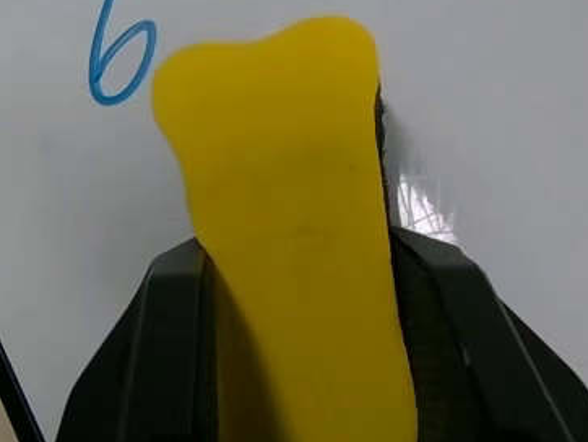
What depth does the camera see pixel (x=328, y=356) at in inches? 3.4
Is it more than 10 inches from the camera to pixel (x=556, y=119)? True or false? False
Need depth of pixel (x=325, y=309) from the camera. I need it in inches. 3.4
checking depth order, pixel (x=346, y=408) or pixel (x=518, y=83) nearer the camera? pixel (x=346, y=408)
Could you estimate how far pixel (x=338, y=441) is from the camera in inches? 3.4
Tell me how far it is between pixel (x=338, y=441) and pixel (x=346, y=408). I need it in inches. 0.2
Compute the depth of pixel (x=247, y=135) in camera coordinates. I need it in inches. 3.6
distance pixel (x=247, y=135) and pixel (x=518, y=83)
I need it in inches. 2.0
